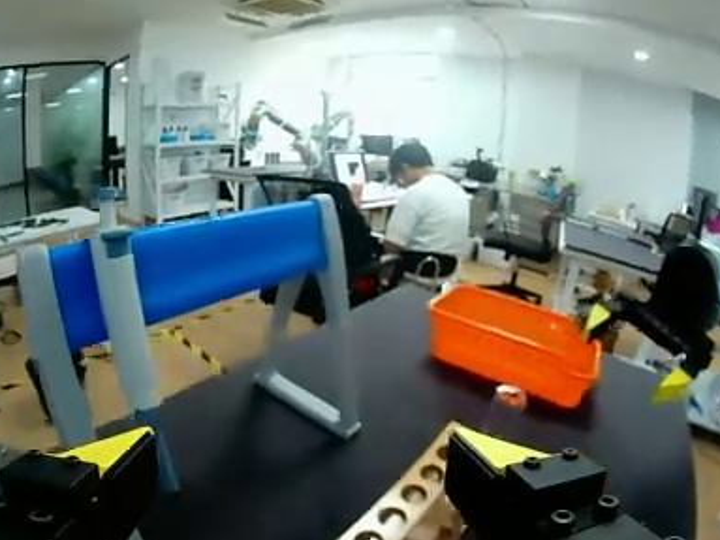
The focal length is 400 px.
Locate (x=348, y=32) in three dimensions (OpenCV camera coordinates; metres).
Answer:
(-0.040, -2.981, 4.404)

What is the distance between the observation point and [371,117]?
5.879 m

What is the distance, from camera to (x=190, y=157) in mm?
4331

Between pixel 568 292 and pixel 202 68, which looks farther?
pixel 202 68

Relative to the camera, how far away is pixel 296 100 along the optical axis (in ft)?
18.206

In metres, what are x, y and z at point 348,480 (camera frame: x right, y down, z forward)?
(-0.006, 0.224, 0.385)

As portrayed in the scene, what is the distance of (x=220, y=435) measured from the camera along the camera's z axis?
0.422 m

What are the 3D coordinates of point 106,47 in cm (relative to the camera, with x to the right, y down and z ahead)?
(-338.3, -321.0, 411.5)

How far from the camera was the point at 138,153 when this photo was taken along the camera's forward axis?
13.453 ft

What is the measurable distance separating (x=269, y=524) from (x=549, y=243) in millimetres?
2645

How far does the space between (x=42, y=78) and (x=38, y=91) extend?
19.3 centimetres

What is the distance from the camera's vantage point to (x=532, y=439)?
1.527ft

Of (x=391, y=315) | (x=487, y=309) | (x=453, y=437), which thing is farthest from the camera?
(x=391, y=315)

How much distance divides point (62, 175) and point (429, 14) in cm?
508.5

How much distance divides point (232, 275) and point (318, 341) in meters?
0.371

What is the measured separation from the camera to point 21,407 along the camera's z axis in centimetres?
122.7

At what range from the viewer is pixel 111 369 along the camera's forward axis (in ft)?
5.334

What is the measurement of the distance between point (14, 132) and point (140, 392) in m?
5.770

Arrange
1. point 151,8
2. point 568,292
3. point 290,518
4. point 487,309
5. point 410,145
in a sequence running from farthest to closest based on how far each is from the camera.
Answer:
point 151,8 > point 410,145 > point 568,292 > point 487,309 > point 290,518

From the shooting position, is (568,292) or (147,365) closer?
(147,365)

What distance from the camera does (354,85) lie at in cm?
590.2

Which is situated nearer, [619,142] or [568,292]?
[568,292]

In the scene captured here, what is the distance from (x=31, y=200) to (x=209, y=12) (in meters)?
3.430
